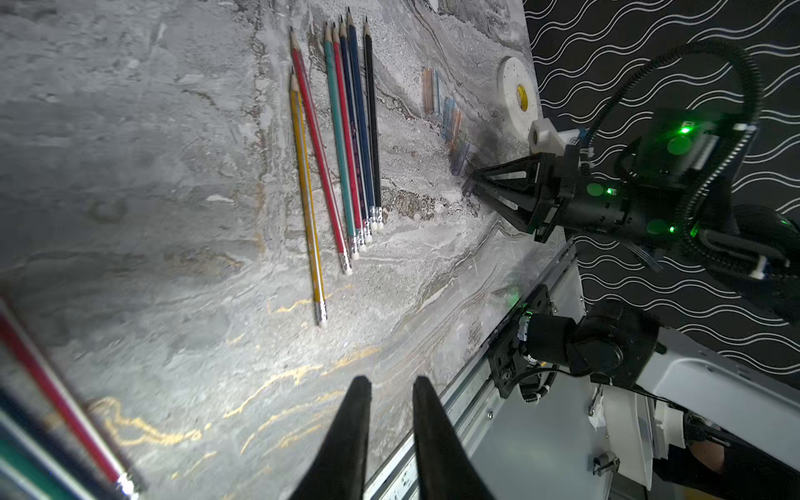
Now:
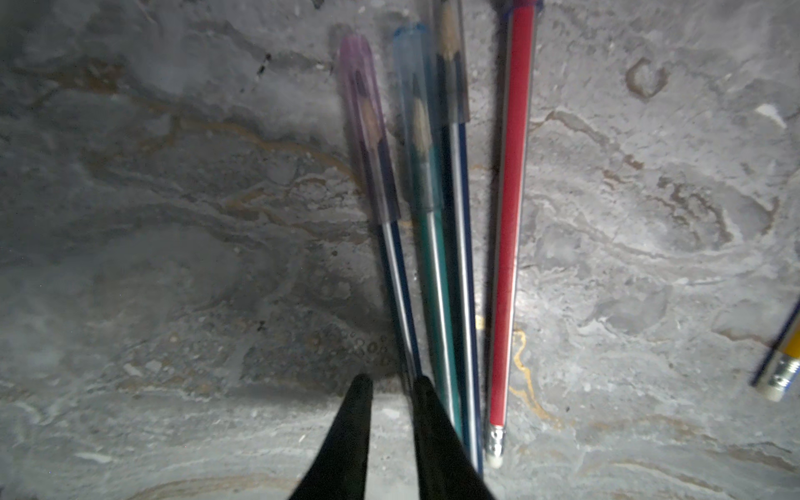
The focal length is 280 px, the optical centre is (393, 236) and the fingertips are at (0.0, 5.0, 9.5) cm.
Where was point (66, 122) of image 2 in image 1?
out of view
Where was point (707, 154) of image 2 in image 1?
[190, 231]
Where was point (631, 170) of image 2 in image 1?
[136, 260]
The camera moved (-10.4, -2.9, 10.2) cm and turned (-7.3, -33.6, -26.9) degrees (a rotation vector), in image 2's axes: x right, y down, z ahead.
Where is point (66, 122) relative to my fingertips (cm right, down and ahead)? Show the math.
In image 1: out of view, so can't triangulate
Depth by eye ≈ 7.8 cm
Right of the camera ≈ -9.2 cm
Down from the camera ≈ -3.0 cm
Offset = (right, down, depth) - fingertips = (-9.2, -3.0, 7.8) - (0.0, 5.0, 9.5) = (-9.2, -8.0, -1.7) cm
Would the fingertips close on that exact spot? no
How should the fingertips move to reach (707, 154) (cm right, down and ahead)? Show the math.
In image 1: (190, 231)
Lens distortion: small
Without the rotation = (190, 231) rotated by (7.3, 33.6, 26.9) degrees = (402, 157)
Disparity in x = 402 - 707 = -305 px
Pixels from centre = 402 - 393 = 9 px
Depth = (focal length · move right - pixels from centre · move ahead) / disparity = (280 · (-10.4) - 9 · 10.2) / (-305) = (-2912 - 91.8) / (-305) = -3003.8 / (-305) = 9.8 cm
Right of the camera ≈ 11.1 cm
Down from the camera ≈ -2.7 cm
Offset = (right, down, depth) - fingertips = (11.1, -2.7, 9.8) - (0.0, 5.0, 9.5) = (11.1, -7.7, 0.3) cm
Would the fingertips close on that exact spot? no
